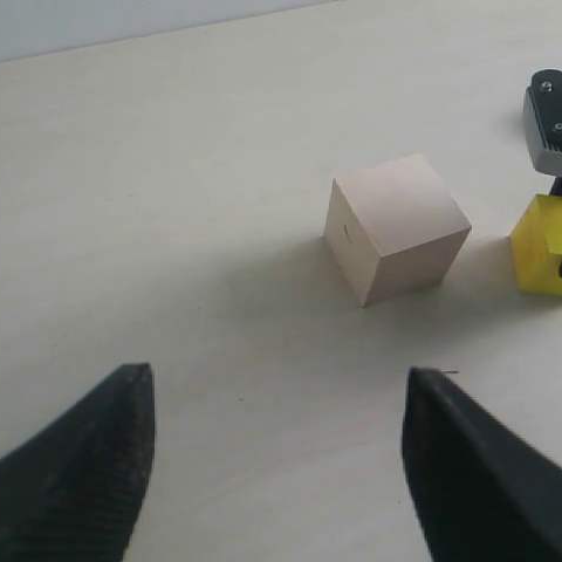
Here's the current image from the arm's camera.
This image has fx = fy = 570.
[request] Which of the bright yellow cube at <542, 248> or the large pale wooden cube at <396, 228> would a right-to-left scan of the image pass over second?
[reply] The large pale wooden cube.
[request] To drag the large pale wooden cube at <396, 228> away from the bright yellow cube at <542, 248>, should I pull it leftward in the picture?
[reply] Yes.
